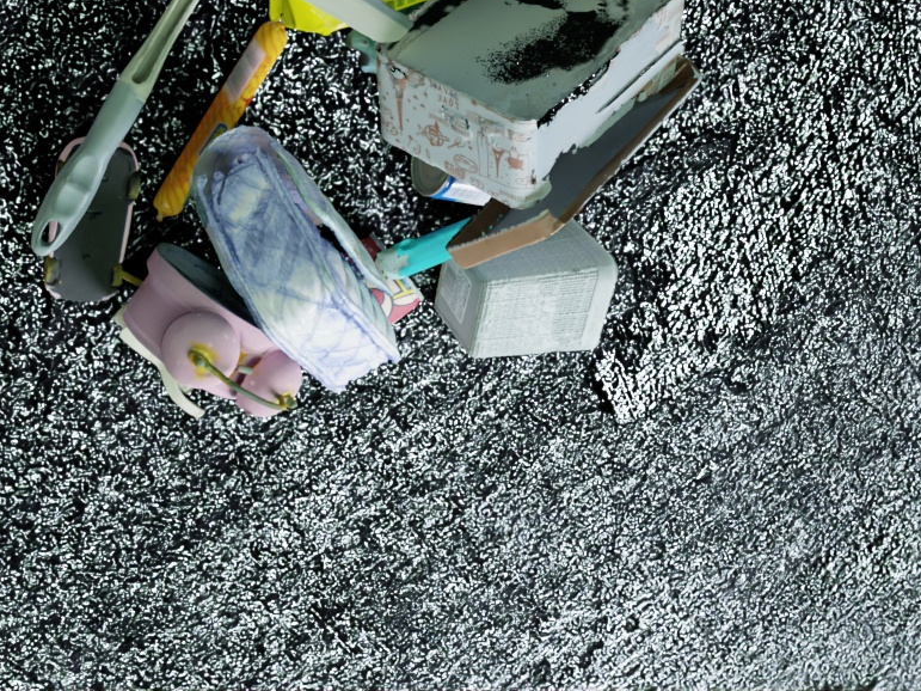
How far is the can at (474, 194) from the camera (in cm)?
84.2
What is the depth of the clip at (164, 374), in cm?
81.4
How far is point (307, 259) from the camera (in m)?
0.68
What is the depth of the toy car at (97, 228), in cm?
73.6
